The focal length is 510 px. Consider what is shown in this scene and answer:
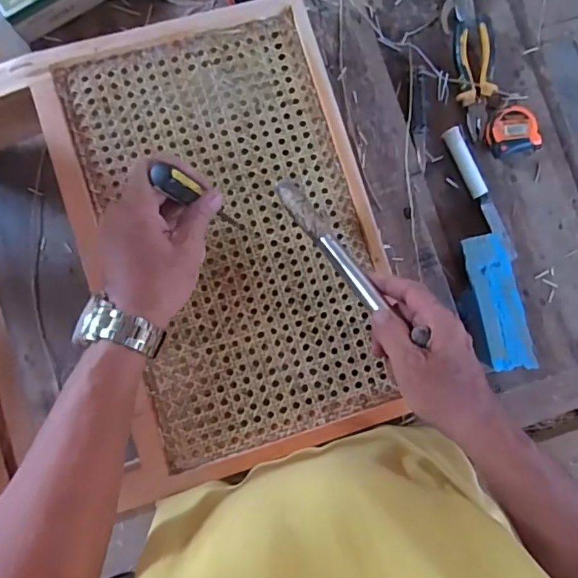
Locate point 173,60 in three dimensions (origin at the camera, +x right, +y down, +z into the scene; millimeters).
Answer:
(-126, -253, 578)

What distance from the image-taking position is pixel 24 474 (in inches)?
13.43

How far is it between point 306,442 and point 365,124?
368mm

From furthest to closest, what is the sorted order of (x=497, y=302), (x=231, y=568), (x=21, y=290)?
(x=21, y=290) > (x=497, y=302) > (x=231, y=568)

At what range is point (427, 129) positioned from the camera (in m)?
0.669

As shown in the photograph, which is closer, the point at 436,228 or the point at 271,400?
the point at 271,400

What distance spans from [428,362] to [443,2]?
550 mm

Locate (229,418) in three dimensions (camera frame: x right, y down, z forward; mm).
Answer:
(-62, 136, 537)

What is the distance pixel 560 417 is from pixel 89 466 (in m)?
1.402

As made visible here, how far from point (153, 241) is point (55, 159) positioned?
23.9 cm

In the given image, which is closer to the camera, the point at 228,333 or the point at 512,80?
the point at 228,333

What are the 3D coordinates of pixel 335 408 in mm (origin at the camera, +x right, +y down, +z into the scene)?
(50, 129, 543)

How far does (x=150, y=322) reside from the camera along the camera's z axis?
0.387 meters

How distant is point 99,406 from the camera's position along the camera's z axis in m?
0.354

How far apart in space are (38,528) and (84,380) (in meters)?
0.093

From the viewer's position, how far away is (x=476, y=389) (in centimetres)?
36.9

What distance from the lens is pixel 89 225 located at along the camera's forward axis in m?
0.560

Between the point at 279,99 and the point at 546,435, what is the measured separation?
1260 millimetres

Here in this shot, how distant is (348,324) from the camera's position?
0.553 m

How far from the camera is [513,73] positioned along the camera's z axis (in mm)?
683

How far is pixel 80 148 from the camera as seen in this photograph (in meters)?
0.563

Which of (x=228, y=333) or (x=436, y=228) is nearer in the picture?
(x=228, y=333)

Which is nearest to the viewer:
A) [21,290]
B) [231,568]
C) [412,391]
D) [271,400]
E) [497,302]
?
[231,568]
